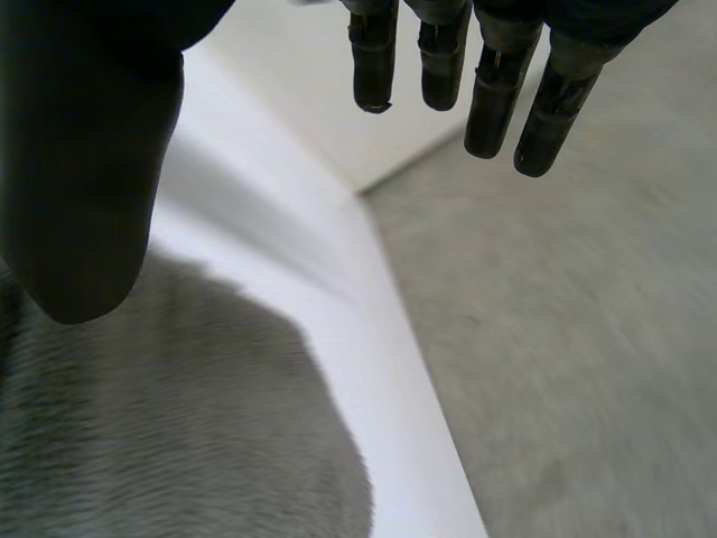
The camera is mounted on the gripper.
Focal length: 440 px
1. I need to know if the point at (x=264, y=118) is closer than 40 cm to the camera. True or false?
False
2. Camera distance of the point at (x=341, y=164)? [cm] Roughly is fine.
Around 84 cm
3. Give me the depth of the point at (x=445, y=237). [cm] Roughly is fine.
Around 78 cm
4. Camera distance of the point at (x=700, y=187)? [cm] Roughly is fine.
Around 59 cm
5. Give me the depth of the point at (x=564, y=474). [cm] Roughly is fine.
Around 54 cm
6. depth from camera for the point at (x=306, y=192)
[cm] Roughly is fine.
Around 63 cm
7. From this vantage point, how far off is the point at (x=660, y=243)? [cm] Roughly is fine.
Around 59 cm
